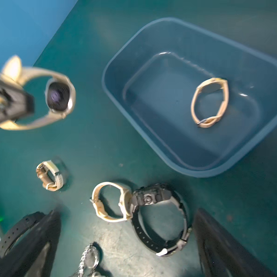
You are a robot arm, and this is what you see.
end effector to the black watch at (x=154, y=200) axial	0.079 meters
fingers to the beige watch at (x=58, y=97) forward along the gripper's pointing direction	0.074 meters
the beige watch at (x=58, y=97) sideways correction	0.062 meters to the left
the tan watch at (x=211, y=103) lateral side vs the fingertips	right
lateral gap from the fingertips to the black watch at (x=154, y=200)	0.034 meters to the right
